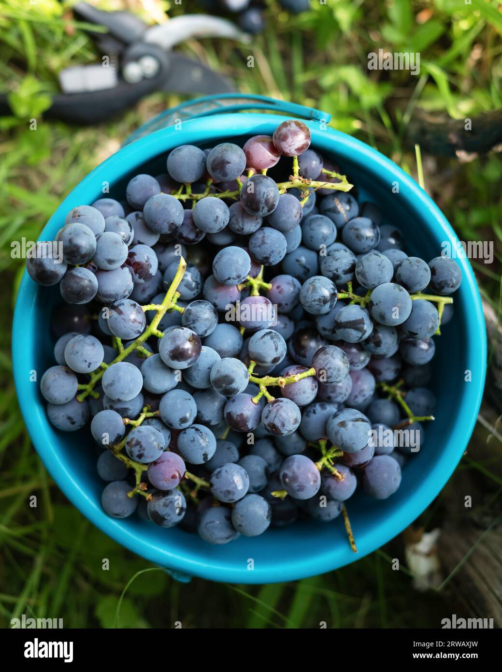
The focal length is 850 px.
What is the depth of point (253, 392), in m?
0.399
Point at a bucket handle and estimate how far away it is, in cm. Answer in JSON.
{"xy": [223, 108], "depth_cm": 43.8}
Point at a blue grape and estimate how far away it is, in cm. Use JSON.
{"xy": [300, 477], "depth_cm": 38.8}
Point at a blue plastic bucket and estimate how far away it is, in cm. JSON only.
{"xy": [304, 535], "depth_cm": 43.2}
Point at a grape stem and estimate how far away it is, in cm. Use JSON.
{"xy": [144, 336], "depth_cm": 38.6}
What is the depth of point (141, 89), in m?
0.531
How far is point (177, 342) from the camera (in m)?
0.372
